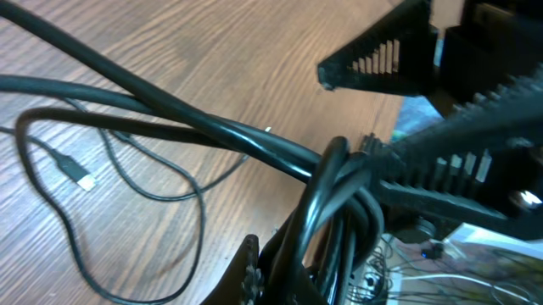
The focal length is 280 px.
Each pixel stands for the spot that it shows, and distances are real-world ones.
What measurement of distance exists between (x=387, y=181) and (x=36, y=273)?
0.296 m

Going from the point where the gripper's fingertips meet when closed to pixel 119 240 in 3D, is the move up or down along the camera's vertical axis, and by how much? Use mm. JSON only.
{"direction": "down", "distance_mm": 54}

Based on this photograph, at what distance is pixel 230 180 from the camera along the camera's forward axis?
35.0 centimetres

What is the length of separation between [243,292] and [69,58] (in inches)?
13.36

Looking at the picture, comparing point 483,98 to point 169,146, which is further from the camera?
point 169,146

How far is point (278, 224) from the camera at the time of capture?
36.9 cm

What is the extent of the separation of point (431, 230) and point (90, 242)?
0.341m

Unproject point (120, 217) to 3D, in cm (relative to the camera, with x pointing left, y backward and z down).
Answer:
(15.5, -27.9, 6.6)

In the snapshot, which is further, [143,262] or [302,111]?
[302,111]

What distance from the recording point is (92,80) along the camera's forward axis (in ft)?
0.975

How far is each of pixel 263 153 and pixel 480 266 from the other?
1.661 m

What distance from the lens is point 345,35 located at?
1.815 ft

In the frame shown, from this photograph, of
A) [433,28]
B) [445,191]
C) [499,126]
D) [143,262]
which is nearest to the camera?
[499,126]

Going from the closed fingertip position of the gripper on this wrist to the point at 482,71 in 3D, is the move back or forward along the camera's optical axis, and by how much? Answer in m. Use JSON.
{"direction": "forward", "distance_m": 0.047}

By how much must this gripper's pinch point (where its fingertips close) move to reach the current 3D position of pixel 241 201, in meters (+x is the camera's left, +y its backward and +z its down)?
(0.038, -0.255, 0.028)

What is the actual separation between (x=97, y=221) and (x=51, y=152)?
8.0 centimetres

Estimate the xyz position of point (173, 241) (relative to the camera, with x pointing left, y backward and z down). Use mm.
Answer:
(108, -299, 96)

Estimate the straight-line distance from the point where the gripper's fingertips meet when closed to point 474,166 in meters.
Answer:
0.083

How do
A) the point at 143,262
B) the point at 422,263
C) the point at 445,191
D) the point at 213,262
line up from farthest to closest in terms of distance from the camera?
the point at 422,263
the point at 213,262
the point at 143,262
the point at 445,191

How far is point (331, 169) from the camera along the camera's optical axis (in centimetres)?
7.8

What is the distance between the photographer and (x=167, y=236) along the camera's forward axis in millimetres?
297

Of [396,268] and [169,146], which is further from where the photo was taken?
[396,268]

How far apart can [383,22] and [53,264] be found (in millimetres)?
329

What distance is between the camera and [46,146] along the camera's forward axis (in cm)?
26.1

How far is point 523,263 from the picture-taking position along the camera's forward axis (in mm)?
1151

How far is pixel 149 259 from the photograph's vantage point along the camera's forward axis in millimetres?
283

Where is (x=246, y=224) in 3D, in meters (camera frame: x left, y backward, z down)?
(0.033, -0.346, 0.089)
